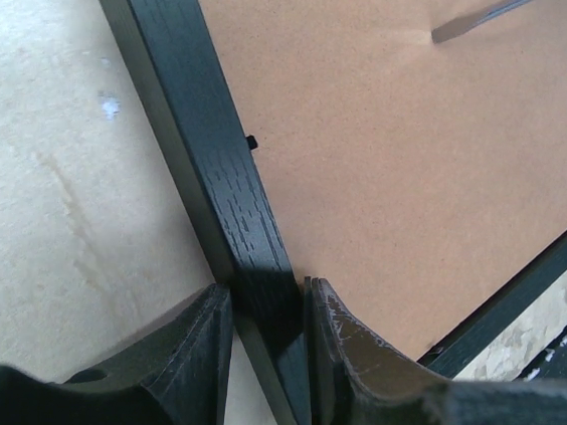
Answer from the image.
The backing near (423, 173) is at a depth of 0.177 meters.
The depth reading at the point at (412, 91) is 0.168 meters.
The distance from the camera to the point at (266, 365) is 0.147 meters.
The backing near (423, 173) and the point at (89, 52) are 0.128 meters apart.
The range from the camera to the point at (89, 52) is 0.125 meters.
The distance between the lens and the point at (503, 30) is 0.193 meters.
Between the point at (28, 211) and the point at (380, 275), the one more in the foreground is the point at (28, 211).
